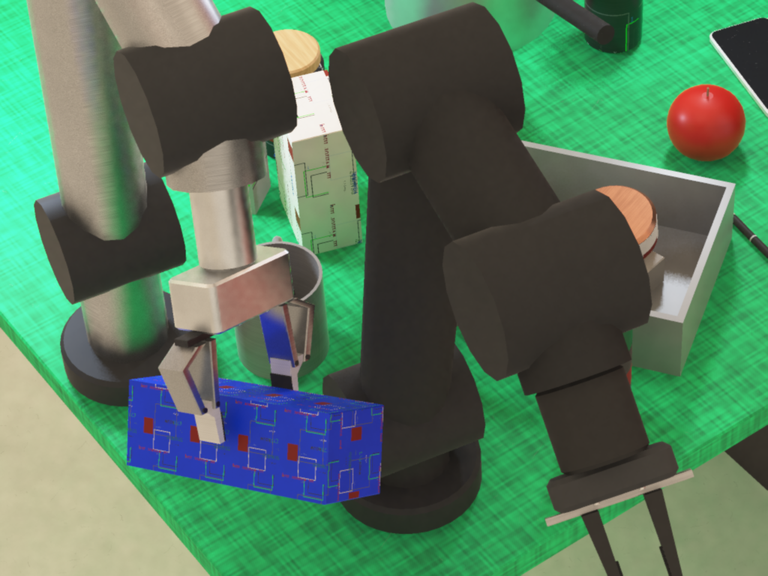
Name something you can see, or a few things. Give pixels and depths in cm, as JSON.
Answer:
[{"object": "box", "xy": [318, 171], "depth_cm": 241.9}]

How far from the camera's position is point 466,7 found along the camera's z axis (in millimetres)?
1833

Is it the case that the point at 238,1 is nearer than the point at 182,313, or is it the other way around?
the point at 182,313

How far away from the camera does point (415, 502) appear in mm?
2216

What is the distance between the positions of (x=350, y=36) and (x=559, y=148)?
364 mm

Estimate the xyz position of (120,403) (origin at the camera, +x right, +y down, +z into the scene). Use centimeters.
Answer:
(-25.4, 11.2, 235.6)

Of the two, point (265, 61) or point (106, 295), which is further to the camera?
point (106, 295)

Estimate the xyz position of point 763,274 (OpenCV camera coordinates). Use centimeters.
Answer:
(38.0, -1.4, 244.5)

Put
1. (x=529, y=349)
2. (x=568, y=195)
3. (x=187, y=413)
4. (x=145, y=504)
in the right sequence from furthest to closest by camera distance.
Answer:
(x=145, y=504)
(x=568, y=195)
(x=187, y=413)
(x=529, y=349)

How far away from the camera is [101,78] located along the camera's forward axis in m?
2.079

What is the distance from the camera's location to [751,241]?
2.471 m

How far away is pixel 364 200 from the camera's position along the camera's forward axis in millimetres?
2550

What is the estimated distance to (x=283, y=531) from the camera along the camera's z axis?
2.246 meters

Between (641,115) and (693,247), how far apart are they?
0.211m

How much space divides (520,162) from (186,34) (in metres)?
0.287

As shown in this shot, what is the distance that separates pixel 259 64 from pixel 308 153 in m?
0.542

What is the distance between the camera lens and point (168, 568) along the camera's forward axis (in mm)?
3426

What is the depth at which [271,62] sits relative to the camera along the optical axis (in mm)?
1861
